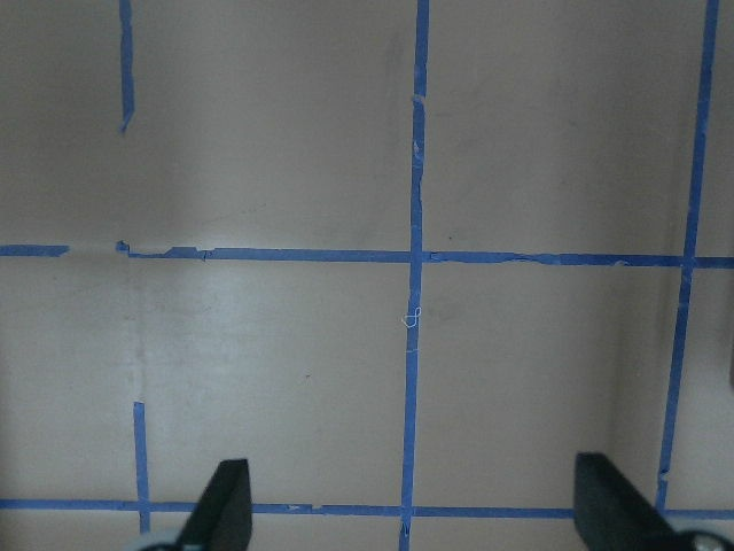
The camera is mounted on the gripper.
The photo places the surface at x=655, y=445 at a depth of 0.49 metres.
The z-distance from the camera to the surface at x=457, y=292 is 0.47 metres.
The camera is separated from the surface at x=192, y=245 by 0.46 metres.
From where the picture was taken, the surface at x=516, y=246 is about 0.46 metres away.
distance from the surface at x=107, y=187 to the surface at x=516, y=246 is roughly 0.35 metres
